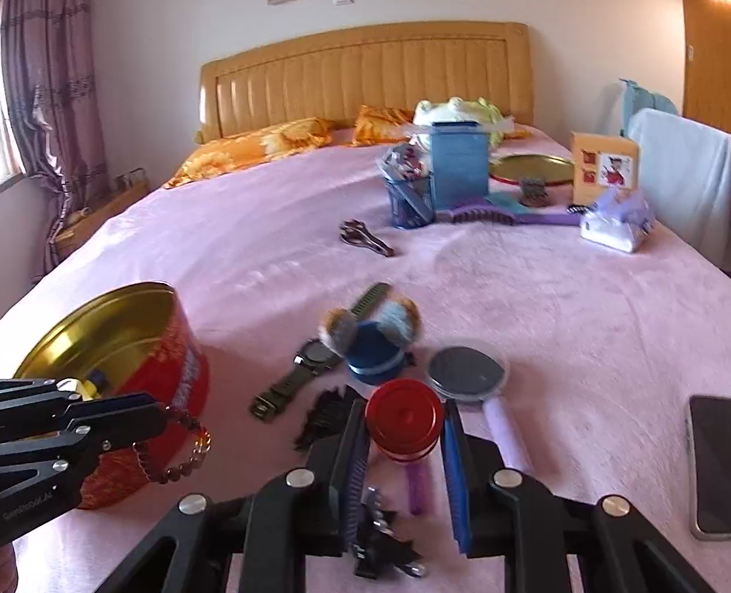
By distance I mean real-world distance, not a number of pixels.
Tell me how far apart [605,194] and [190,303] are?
28.40 inches

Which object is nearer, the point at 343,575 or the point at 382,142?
the point at 343,575

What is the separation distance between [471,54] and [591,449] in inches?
71.70

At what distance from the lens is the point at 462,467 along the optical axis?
8.0cm

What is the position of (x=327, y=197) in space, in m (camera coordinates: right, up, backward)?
(-0.092, 0.230, -0.809)

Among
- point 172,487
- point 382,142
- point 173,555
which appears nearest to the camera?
point 173,555

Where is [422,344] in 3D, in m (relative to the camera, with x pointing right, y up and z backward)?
(0.059, -0.050, -0.370)

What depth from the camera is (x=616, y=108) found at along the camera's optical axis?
1449 millimetres

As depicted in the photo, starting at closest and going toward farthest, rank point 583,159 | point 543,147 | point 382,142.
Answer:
point 583,159, point 543,147, point 382,142

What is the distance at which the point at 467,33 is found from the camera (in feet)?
4.542

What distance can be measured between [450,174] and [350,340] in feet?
1.567

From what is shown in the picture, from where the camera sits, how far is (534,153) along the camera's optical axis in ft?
3.298

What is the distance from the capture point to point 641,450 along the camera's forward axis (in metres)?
0.205

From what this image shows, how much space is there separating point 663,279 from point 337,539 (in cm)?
54.2

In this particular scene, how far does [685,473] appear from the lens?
173mm

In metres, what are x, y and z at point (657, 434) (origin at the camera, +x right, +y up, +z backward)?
(0.244, -0.115, -0.212)

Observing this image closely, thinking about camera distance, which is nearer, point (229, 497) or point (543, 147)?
point (229, 497)

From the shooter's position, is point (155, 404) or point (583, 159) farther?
point (583, 159)

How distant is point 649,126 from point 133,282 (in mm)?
1593

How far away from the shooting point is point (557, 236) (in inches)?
21.30

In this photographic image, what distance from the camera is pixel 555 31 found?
1.295 meters

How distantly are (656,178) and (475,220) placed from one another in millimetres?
862

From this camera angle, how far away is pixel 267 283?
0.507 meters
